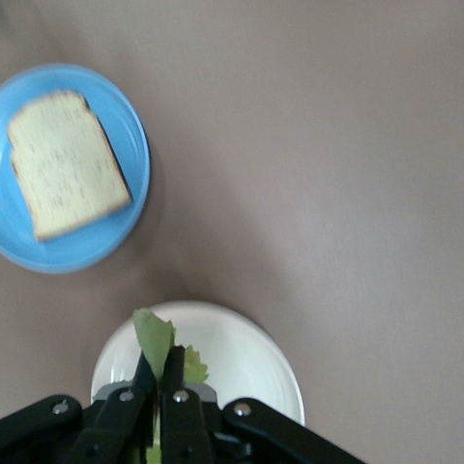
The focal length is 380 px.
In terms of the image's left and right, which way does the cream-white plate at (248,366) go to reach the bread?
Left.

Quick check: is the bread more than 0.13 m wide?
No.

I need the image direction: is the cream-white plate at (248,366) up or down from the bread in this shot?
Down.

